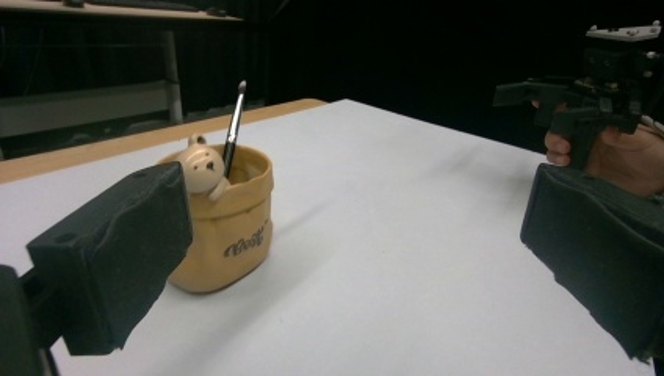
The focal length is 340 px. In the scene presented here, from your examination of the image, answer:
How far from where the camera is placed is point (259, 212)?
231mm

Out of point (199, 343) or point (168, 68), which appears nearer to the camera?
point (199, 343)

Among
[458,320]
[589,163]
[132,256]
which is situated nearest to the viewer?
[132,256]

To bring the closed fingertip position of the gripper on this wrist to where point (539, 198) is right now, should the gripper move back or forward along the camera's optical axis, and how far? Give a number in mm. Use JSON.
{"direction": "back", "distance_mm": 24}

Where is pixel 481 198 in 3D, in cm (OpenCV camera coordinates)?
(17.9, 1.2, 40.6)

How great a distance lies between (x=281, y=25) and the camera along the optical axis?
146.1cm

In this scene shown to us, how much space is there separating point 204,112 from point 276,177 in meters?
2.32

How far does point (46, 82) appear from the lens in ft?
4.99

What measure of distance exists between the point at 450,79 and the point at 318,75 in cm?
59.7

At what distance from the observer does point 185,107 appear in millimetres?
2319

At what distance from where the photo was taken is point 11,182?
321mm

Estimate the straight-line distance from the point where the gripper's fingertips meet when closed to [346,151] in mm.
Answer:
388

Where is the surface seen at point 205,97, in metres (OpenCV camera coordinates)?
(-0.901, -0.645, 2.421)

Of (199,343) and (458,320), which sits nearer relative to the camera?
(199,343)

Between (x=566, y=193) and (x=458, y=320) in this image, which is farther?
(x=458, y=320)

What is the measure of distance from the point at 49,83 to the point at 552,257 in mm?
2035

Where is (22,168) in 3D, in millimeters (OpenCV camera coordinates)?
(-337, -22, 367)

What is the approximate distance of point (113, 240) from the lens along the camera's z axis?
62mm

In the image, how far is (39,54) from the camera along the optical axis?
1.46 m

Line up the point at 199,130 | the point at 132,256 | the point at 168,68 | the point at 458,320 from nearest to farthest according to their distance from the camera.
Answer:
1. the point at 132,256
2. the point at 458,320
3. the point at 199,130
4. the point at 168,68

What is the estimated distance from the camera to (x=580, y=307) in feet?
0.85

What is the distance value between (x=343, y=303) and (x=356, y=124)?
42.5cm

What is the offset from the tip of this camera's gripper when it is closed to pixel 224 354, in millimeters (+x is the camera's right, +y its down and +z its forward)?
(-66, 100, 86)

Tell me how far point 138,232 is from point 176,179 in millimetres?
18

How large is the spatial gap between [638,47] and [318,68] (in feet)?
3.92

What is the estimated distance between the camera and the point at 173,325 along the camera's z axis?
20.7 centimetres

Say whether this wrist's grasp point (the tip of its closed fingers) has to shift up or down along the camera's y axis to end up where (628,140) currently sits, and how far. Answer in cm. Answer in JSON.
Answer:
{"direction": "up", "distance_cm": 4.6}
